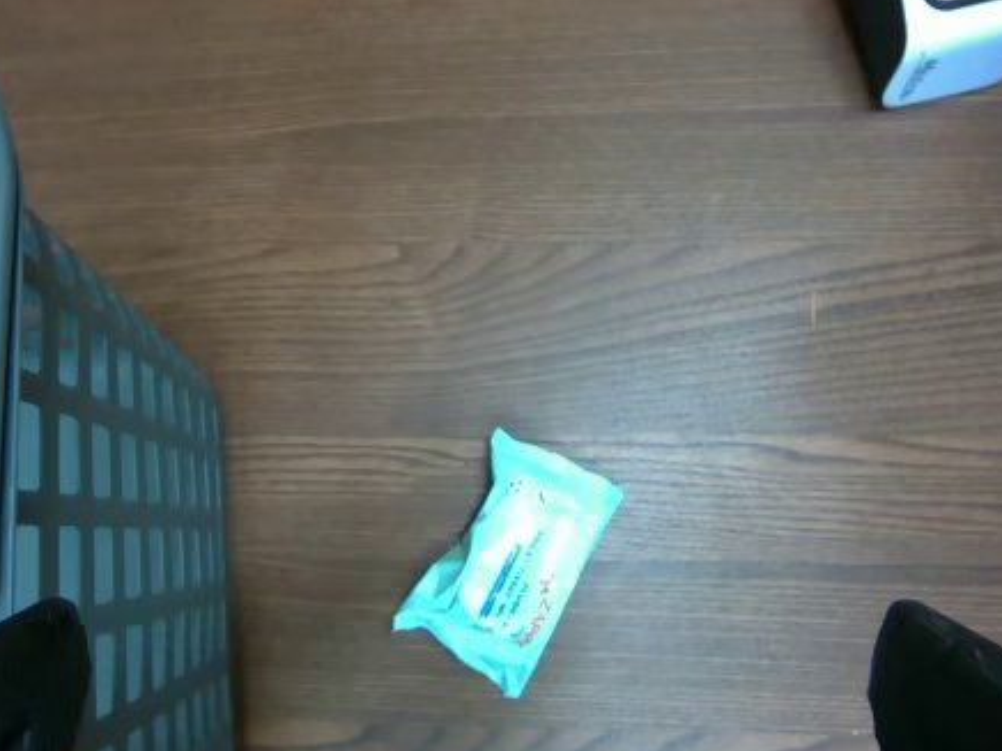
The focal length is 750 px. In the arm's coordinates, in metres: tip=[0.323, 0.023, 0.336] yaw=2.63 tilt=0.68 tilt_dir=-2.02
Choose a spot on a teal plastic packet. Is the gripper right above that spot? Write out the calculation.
Teal plastic packet: at (488, 598)
Spot straight below the gripper: (490, 571)
Gap right in the image ~ -0.002 m
Gap up in the image ~ -0.014 m
Image right, in the arm's axes = (cos(yaw), sin(yaw)) = (cos(2.63), sin(2.63)) = (-0.872, 0.490)
Image up, in the arm's axes = (-sin(yaw), cos(yaw)) = (-0.490, -0.872)
Move = gap right * image right + gap up * image up = -0.002 * (-0.872, 0.490) + (-0.014) * (-0.490, -0.872) = (0.009, 0.011) m
Goal = tip + move = (0.323, 0.023) + (0.009, 0.011) = (0.332, 0.034) m
Distance to move = sqrt(0.009**2 + 0.011**2) = 0.014 m
Lined up (within 0.02 m)? 0.014 < 0.02, so yes
